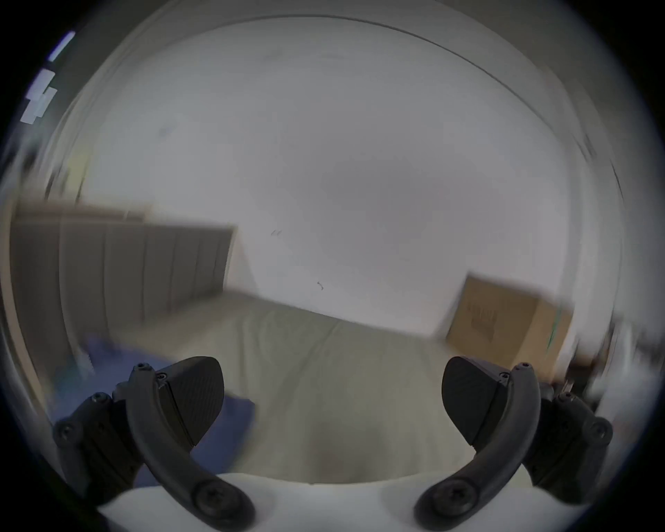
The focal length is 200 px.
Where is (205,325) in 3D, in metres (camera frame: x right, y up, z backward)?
(-0.512, -0.236, -0.663)

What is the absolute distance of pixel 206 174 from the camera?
3.548 ft

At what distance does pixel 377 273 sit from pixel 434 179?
2.313ft

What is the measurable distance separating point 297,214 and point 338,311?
0.62 metres

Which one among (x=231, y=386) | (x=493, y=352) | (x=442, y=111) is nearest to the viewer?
(x=231, y=386)

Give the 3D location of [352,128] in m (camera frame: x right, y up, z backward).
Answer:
(0.124, 0.868, -1.037)

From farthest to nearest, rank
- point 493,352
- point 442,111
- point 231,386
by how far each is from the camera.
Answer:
point 442,111 > point 493,352 > point 231,386

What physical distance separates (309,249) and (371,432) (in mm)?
945

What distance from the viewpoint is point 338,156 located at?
106.3 centimetres

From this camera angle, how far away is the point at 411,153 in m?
1.05

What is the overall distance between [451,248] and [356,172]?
755 millimetres

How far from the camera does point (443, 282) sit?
114.0 centimetres

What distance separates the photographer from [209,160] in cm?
107.0

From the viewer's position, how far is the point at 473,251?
3.639 ft

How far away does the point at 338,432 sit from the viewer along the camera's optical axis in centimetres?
36.1

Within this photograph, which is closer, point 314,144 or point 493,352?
point 493,352

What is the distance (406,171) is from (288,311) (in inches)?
42.88

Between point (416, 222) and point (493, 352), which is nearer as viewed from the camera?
point (493, 352)

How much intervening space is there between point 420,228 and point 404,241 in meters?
0.13

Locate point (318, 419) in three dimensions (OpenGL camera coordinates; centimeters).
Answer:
(-3.7, -37.8, -39.3)

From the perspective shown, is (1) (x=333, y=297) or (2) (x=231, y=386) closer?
(2) (x=231, y=386)

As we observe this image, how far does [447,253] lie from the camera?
3.664 feet

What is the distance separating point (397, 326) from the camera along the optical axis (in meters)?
1.18
